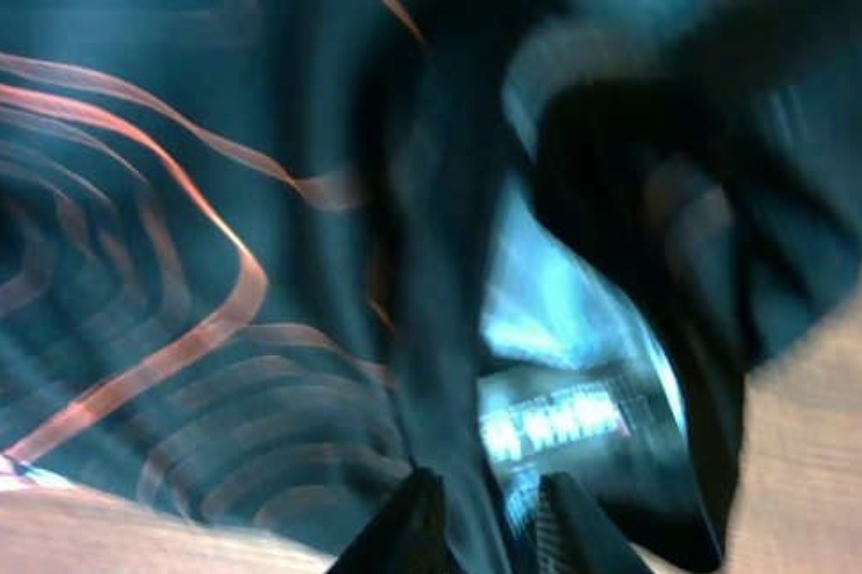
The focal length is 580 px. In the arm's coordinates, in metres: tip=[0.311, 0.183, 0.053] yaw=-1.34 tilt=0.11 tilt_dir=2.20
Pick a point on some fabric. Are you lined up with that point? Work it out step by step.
Fabric: pixel (231, 143)
Where the gripper would land: (514, 317)
Error right in the picture ≈ -0.068 m
Error up in the picture ≈ 0.043 m
Picture right, in the arm's axes = (cos(yaw), sin(yaw)) = (cos(-1.34), sin(-1.34)) = (0.229, -0.973)
Picture up, in the arm's axes = (-sin(yaw), cos(yaw)) = (0.973, 0.229)
Move = error right · picture right + error up · picture up = -0.068 · (0.229, -0.973) + 0.043 · (0.973, 0.229) = (0.026, 0.076) m
Goal = tip + move = (0.311, 0.183) + (0.026, 0.076) = (0.337, 0.259) m
Distance to move = √(0.026² + 0.076²) = 0.080 m
Lined up (within 0.02 m)? 0.080 ≥ 0.02, so no
